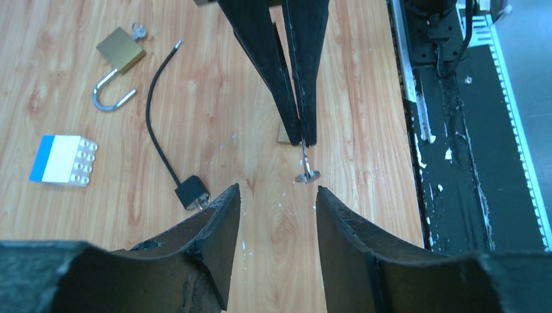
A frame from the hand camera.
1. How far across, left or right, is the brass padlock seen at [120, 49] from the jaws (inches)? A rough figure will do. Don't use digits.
Left ten inches.
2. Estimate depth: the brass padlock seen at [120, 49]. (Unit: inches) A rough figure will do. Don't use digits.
Seventeen inches.
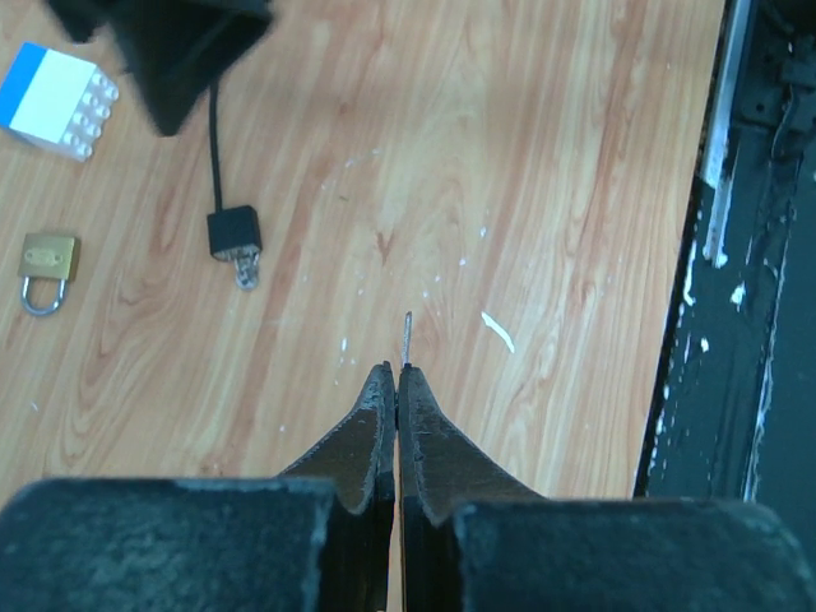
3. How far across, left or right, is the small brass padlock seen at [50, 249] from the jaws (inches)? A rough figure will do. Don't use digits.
Left ten inches.
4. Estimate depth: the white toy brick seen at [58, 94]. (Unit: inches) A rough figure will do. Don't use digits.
Fifteen inches.
